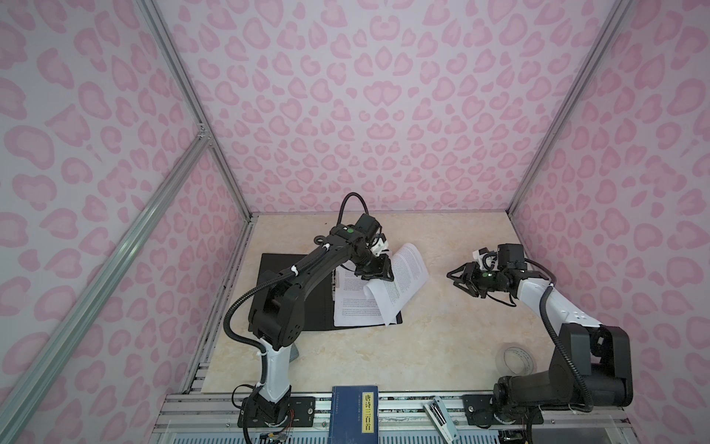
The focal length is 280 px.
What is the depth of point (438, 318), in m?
0.923
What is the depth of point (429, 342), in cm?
87.4
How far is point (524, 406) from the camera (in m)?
0.639
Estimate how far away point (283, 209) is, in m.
1.241
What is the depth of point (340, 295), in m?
0.975
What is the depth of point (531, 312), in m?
0.935
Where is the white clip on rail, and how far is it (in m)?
(436, 406), 0.737 m
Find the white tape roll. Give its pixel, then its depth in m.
(515, 360), 0.834 m
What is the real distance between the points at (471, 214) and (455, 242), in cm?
20.5
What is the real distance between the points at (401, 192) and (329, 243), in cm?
64.2
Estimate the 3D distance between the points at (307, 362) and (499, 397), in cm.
52.6
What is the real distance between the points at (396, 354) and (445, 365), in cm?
14.8
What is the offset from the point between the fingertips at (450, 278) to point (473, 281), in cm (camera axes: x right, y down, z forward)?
3.5, -0.8, -10.0
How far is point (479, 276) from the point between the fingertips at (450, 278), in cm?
11.3
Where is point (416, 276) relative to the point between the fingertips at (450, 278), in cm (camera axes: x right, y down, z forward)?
-9.7, 0.2, 7.1
